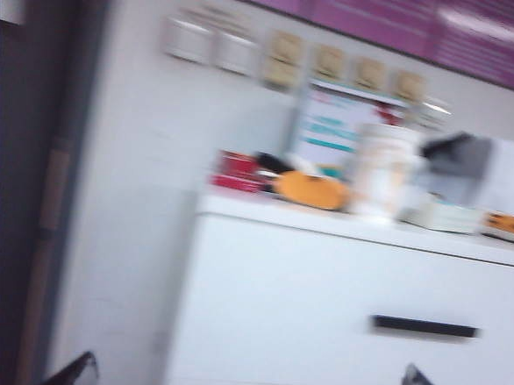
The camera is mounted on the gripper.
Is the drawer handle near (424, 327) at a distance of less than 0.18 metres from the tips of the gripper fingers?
No.
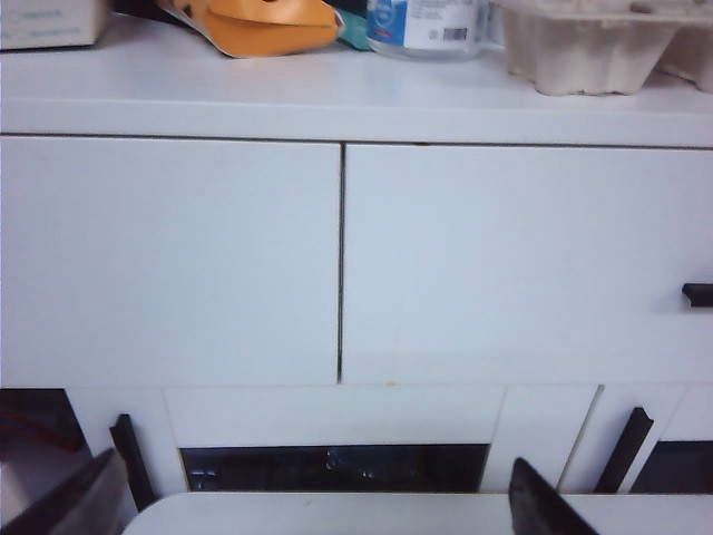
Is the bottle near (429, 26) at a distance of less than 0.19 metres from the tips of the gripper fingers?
No.
